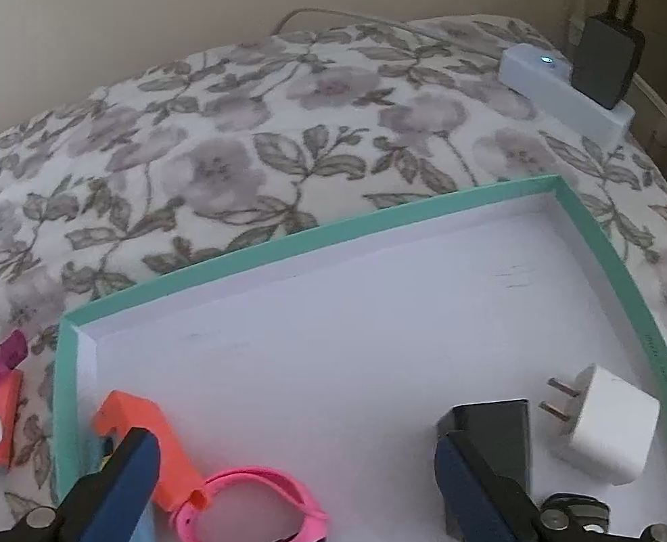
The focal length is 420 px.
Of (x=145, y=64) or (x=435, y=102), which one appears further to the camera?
(x=145, y=64)

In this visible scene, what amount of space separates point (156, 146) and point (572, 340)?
31.6cm

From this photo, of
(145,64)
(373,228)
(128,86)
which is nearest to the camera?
(373,228)

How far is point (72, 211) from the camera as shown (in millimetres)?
275

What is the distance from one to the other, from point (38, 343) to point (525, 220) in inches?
12.36

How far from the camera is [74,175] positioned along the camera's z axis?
30.1 cm

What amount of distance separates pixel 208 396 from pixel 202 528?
6.4 centimetres

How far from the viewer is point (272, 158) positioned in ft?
0.907

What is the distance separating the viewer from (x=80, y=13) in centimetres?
33.3

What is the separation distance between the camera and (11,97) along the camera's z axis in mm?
375

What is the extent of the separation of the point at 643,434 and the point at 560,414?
0.143 feet

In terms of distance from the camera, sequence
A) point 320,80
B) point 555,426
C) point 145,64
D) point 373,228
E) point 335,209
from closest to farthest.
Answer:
point 555,426
point 373,228
point 335,209
point 320,80
point 145,64

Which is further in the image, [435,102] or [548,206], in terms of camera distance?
[435,102]

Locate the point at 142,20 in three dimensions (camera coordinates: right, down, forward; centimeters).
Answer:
(-19.9, -28.4, 36.4)

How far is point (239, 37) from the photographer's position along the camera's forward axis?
40.9 centimetres

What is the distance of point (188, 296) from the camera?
209 mm

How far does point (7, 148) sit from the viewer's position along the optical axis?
1.180 ft

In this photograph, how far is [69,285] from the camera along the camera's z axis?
23.0 cm

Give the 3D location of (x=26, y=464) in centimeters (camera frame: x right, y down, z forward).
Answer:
(-17.8, 10.9, 17.4)

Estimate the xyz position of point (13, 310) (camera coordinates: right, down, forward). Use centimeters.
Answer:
(-22.4, 2.1, 22.9)

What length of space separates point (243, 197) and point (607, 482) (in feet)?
0.853

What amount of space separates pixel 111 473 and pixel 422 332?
0.155 m

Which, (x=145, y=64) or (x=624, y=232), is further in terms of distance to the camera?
(x=145, y=64)
